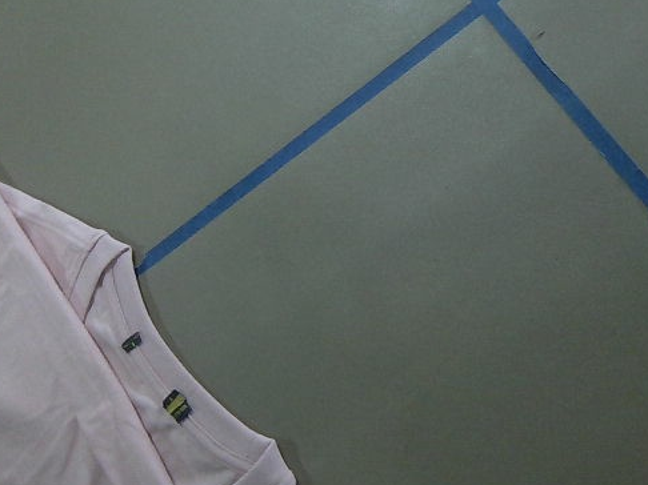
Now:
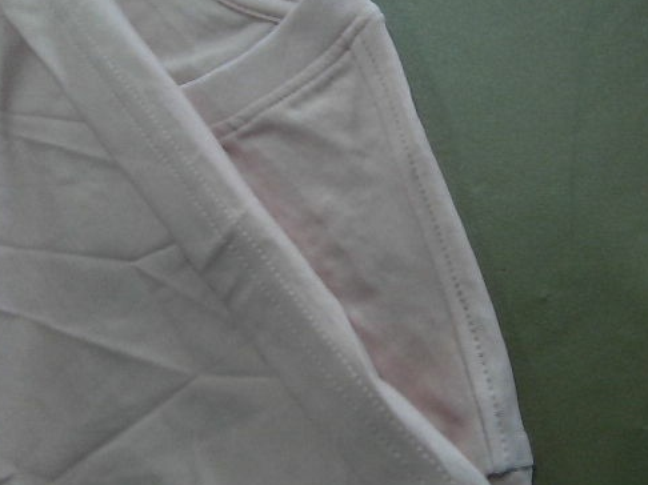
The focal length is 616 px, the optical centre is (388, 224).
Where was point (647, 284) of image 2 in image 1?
out of view
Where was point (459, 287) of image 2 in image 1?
out of view
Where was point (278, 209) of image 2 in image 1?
out of view
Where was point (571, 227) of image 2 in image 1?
out of view
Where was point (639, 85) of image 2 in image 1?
out of view
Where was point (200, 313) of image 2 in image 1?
out of view
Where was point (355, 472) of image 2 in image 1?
out of view
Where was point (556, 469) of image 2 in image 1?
out of view
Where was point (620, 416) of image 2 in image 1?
out of view
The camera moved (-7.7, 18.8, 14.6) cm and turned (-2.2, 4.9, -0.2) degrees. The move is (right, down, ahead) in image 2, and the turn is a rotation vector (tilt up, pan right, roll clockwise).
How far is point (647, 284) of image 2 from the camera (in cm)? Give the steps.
Match in image 1: out of view, so can't triangulate
Depth ≈ 16.3 cm
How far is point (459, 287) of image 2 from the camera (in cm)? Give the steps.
Match in image 1: out of view, so can't triangulate
Depth ≈ 17.0 cm
